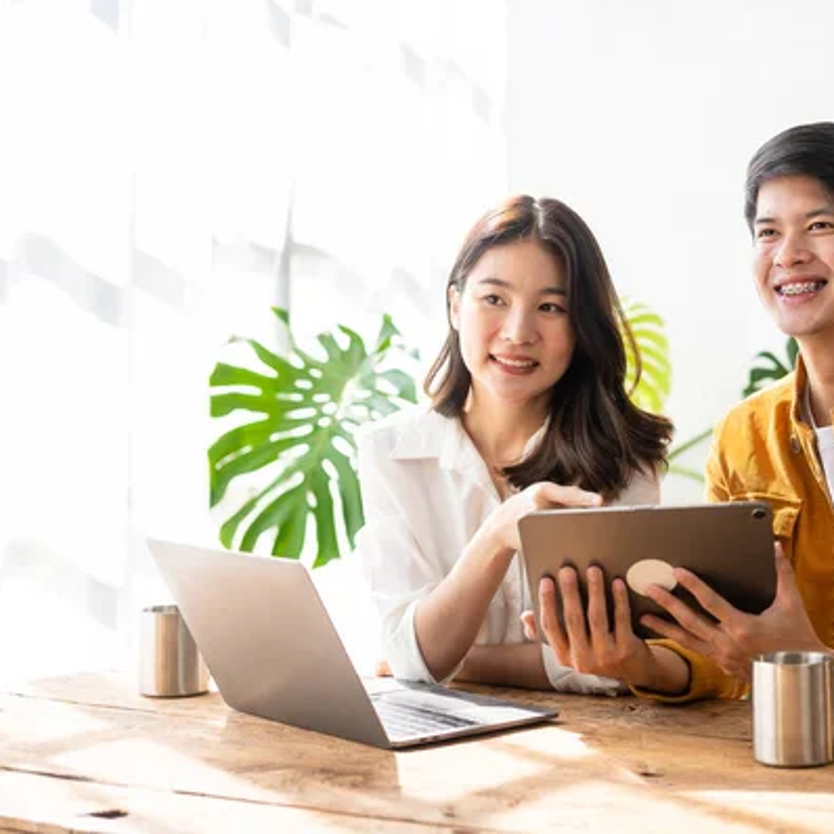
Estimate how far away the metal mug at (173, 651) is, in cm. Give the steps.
Opposite edges: (173, 604), (173, 698)
Physical size ≈ 12.6 cm
Size in the image = 698 − 604 = 94 px
Focal length ≈ 1410 px
Distance from the camera = focal length × physical size ÷ size in the image = 1410 × 12.6 ÷ 94 = 189.0 cm
